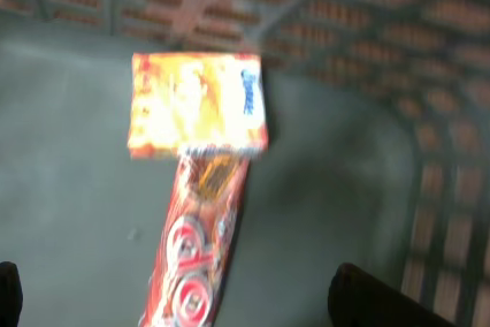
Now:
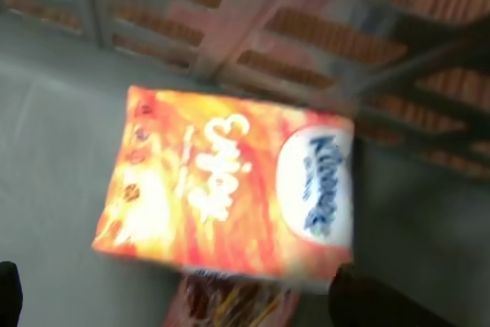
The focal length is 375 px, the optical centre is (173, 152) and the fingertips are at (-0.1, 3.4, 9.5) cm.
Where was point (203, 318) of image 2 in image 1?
[196, 181]
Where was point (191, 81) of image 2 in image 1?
[166, 48]
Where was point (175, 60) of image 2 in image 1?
[157, 36]
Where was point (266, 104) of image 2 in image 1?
[211, 54]
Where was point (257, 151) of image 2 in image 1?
[208, 81]
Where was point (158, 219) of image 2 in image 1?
[162, 122]
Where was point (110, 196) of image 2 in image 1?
[133, 115]
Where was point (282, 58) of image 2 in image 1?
[217, 26]
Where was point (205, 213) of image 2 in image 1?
[186, 117]
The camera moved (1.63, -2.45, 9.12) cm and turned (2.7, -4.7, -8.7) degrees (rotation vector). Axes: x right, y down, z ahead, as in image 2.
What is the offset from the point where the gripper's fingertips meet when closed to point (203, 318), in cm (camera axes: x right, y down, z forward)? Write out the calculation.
Same point in image 1: (196, 181)
Lens distortion: small
With the camera's turn undone = (196, 181) rotated by (-2.7, 4.7, 8.7) degrees = (221, 205)
Shift in y = 205 - 318 = -113 px
Pixels from centre = 205 - 152 = 53 px
Depth = (focal length * move down - pixels from centre * move ahead) / shift = (375 * (-2.45) - 53 * 9.12) / (-113) = (-918.75 - 483.36) / (-113) = -1402.11 / (-113) = 12.4 cm
Right of the camera = (x - centre x) * depth / focal length = (203 - 173) * 12.4 / 375 = 1.0 cm
Down from the camera = (y - centre y) * depth / focal length = (318 - 152) * 12.4 / 375 = 5.5 cm
Offset = (right, down, depth) - fingertips = (1.0, 5.5, 12.4) - (-0.1, 3.4, 9.5) = (1.1, 2.1, 2.9) cm
Would the fingertips close on that exact spot? no
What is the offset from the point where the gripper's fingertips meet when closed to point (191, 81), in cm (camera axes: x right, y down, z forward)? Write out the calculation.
Same point in image 1: (166, 48)
Lens distortion: small
With the camera's turn undone = (166, 48) rotated by (-2.7, 4.7, 8.7) degrees = (211, 69)
Shift in x = 211 - 191 = 20 px
Pixels from centre = 211 - 173 = 38 px
Depth = (focal length * move right - pixels from centre * move ahead) / shift = (375 * 1.63 - 38 * 9.12) / 20 = (611.25 - 346.56) / 20 = 264.69 / 20 = 13.2 cm
Right of the camera = (x - centre x) * depth / focal length = (191 - 173) * 13.2 / 375 = 0.6 cm
Down from the camera = (y - centre y) * depth / focal length = (81 - 152) * 13.2 / 375 = -2.5 cm
Offset = (right, down, depth) - fingertips = (0.6, -2.5, 13.2) - (-0.1, 3.4, 9.5) = (0.7, -5.9, 3.7) cm
Would the fingertips close on that exact spot? no
